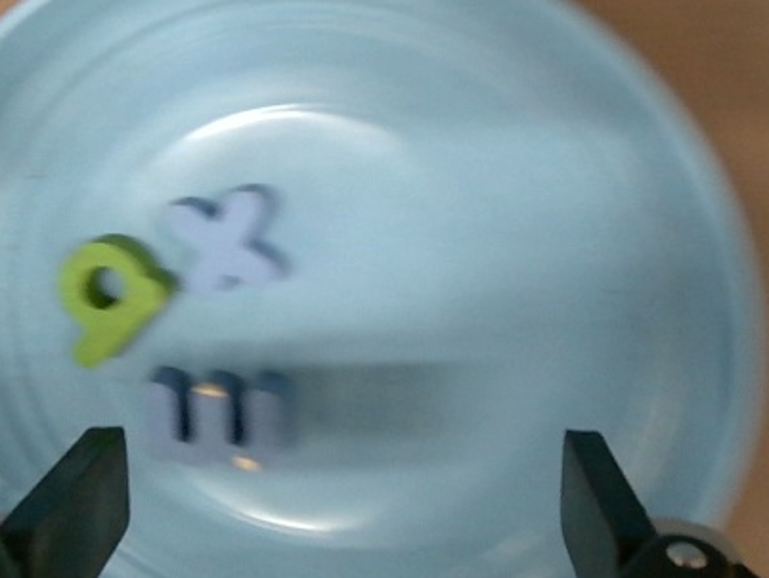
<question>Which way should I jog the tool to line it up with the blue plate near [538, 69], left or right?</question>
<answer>Right</answer>
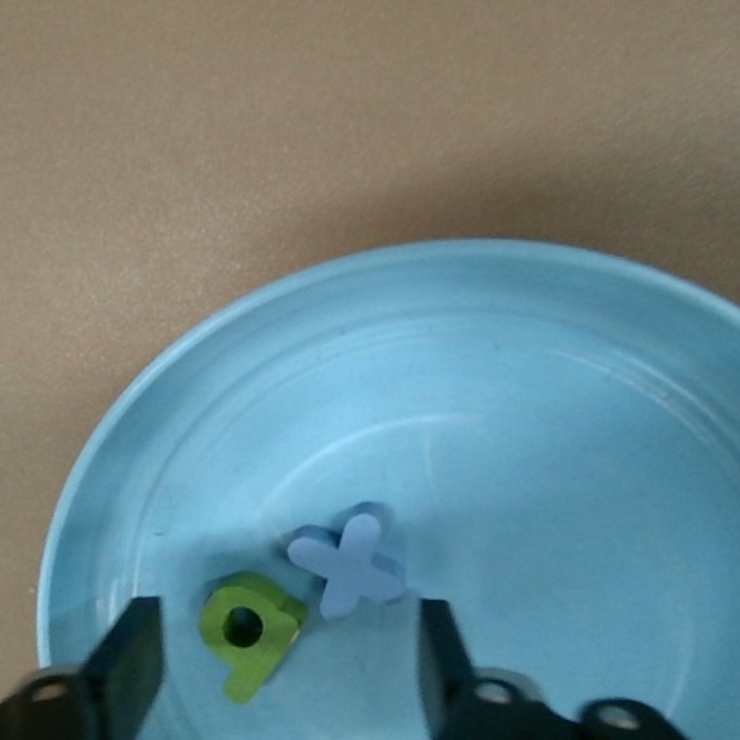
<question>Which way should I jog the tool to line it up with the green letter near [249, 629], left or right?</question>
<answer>Left</answer>
